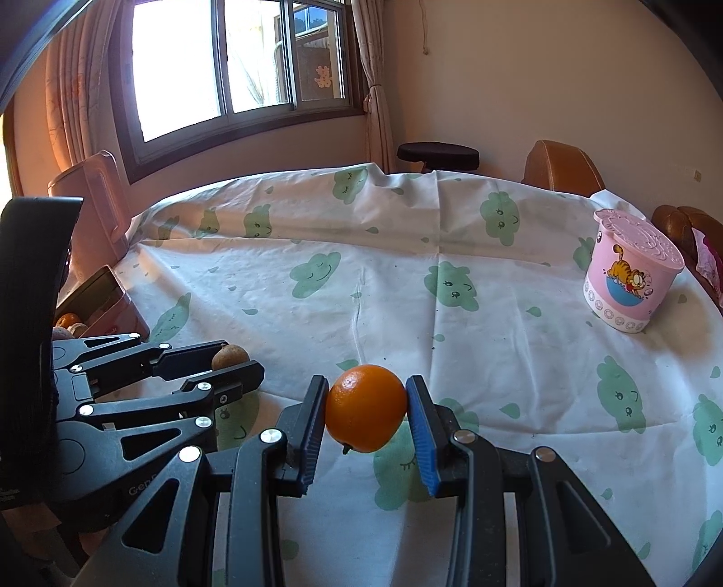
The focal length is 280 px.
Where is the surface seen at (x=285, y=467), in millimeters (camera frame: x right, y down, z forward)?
(-22, 43, 66)

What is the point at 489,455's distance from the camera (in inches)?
2.50

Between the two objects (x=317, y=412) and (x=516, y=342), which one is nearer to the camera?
(x=317, y=412)

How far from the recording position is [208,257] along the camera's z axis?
295 mm

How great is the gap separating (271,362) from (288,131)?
65.53 inches

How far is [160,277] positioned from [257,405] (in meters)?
0.241

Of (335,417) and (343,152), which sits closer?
(335,417)

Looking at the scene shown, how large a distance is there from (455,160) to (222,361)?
189.0 cm

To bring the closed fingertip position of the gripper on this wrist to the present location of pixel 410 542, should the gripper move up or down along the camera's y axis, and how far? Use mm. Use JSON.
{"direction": "down", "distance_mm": 66}

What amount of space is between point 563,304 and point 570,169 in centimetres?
104.5

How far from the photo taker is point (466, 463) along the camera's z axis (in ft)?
0.212

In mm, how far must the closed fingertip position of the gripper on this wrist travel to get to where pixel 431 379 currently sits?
44

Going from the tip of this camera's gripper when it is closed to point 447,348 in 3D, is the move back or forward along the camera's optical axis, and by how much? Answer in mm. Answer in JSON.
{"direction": "forward", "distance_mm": 43}

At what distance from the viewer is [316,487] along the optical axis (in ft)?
0.376

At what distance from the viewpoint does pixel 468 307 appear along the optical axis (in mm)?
203

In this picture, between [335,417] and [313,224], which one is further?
[313,224]

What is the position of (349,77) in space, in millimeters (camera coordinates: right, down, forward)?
(-115, -1783, 1561)

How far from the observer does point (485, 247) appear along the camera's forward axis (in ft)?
0.833

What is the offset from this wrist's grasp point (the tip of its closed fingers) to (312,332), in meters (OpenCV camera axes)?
(-0.038, -0.021, 0.065)

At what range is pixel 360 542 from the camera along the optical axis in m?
0.092

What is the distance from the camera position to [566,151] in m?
0.821

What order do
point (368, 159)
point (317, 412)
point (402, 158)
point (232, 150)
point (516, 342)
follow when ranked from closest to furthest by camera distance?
point (317, 412)
point (516, 342)
point (232, 150)
point (402, 158)
point (368, 159)

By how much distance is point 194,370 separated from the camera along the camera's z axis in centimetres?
14.4

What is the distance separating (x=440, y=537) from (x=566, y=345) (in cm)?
15.8

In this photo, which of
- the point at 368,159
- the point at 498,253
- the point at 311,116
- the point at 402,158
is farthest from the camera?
the point at 368,159

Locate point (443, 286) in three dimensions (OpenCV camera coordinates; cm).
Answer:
(6.5, -2.0, 22.2)

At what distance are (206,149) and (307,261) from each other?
123.9cm
